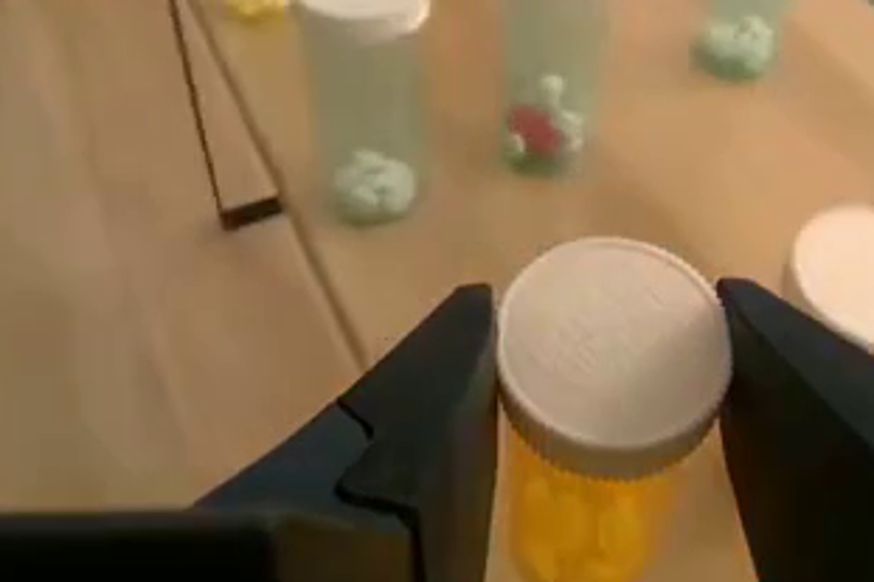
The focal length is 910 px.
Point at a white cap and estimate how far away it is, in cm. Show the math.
Location: (611, 327)
Edge pixels: (614, 240), (614, 476)
Apparent size = 476 - 240 = 236 px
Real size ~ 2.7 cm
Distance = focal length * real size / apparent size = 910 * 2.7 / 236 = 10.4 cm
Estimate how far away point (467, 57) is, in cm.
25.8
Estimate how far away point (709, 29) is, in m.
0.263
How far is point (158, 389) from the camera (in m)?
0.340
